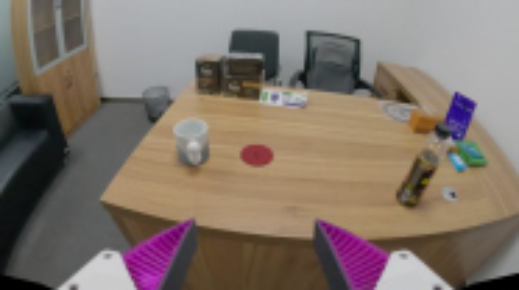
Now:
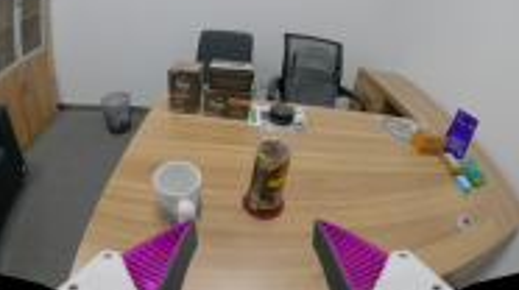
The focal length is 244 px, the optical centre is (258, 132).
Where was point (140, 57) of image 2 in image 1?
[178, 54]
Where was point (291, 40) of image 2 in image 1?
[312, 37]
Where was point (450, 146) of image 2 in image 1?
[450, 128]
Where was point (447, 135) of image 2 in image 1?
[447, 118]
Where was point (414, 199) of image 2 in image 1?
[397, 167]
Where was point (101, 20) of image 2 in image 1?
[141, 22]
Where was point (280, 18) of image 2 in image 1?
[304, 17]
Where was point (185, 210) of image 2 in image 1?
[193, 147]
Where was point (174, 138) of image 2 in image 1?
[198, 111]
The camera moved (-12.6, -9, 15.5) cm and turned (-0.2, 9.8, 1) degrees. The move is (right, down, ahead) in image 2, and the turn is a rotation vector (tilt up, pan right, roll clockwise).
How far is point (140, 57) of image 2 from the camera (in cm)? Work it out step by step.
In image 1: (178, 54)
Lens distortion: too large to triangulate
Estimated depth: about 184.0 cm
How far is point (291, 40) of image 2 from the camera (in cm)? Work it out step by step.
In image 1: (312, 37)
Lens distortion: too large to triangulate
Estimated depth: about 155.2 cm
